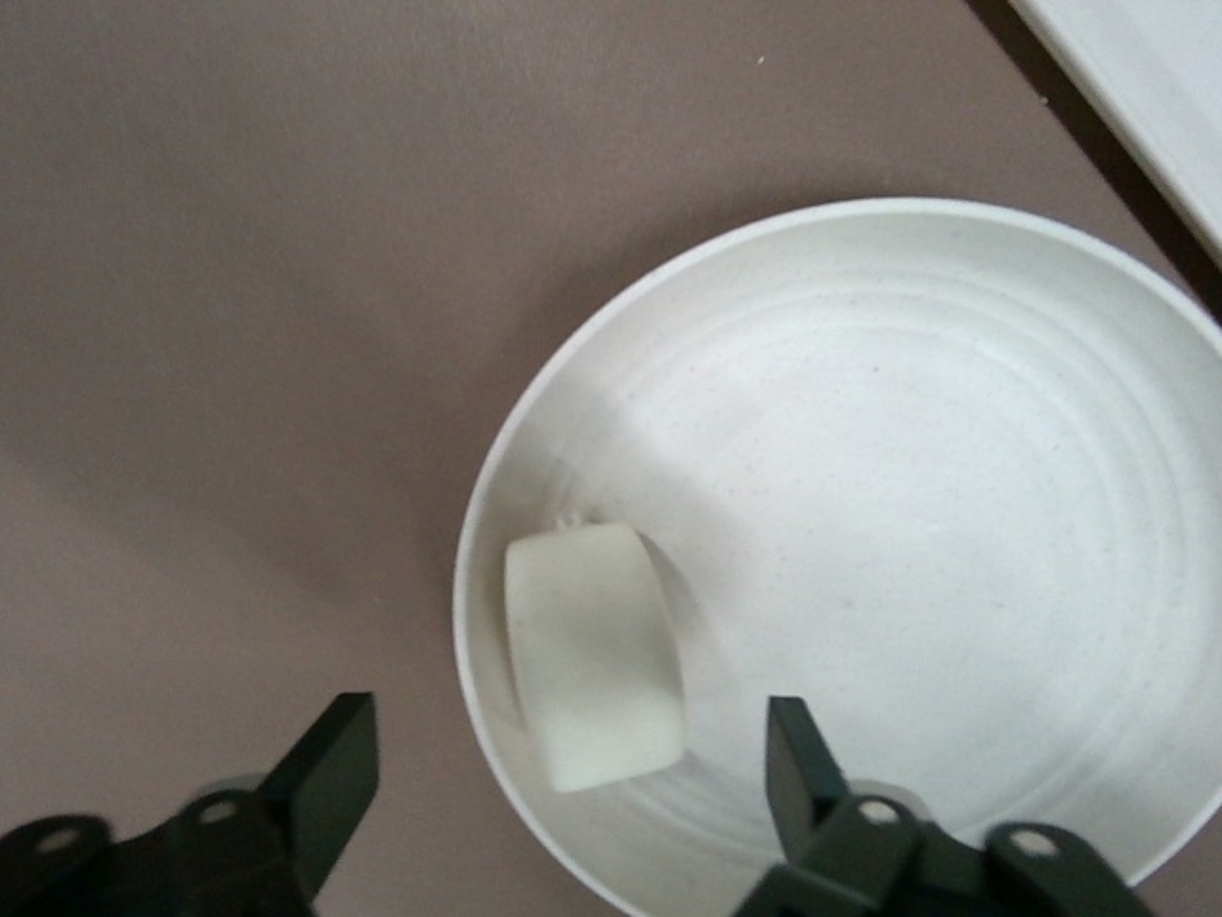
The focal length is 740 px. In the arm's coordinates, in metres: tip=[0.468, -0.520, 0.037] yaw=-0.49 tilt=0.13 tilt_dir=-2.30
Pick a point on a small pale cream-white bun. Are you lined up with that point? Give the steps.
Small pale cream-white bun: at (592, 640)
Going straight down, the gripper lands at: (570, 746)
Error right in the image ~ 0.005 m
Error up in the image ~ 0.024 m
Image right, in the arm's axes = (cos(yaw), sin(yaw)) = (cos(-0.49), sin(-0.49)) = (0.882, -0.471)
Image up, in the arm's axes = (-sin(yaw), cos(yaw)) = (0.471, 0.882)
Move = error right * image right + error up * image up = 0.005 * (0.882, -0.471) + 0.024 * (0.471, 0.882) = (0.016, 0.019) m
Target = tip + move = (0.468, -0.520) + (0.016, 0.019) = (0.484, -0.501) m
Length of the move = sqrt(0.016**2 + 0.019**2) = 0.025 m
Lined up (within 0.02 m)? 0.025 >= 0.02, so no
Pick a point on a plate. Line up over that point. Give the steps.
Plate: at (905, 438)
Going straight down, the gripper lands at: (570, 746)
Error right in the image ~ 0.082 m
Error up in the image ~ 0.062 m
Image right, in the arm's axes = (cos(yaw), sin(yaw)) = (cos(-0.49), sin(-0.49)) = (0.882, -0.471)
Image up, in the arm's axes = (-sin(yaw), cos(yaw)) = (0.471, 0.882)
Move = error right * image right + error up * image up = 0.082 * (0.882, -0.471) + 0.062 * (0.471, 0.882) = (0.102, 0.016) m
Target = tip + move = (0.468, -0.520) + (0.102, 0.016) = (0.570, -0.504) m
Length of the move = sqrt(0.102**2 + 0.016**2) = 0.103 m
Lined up before moving (within 0.02 m)? 0.103 >= 0.02, so no
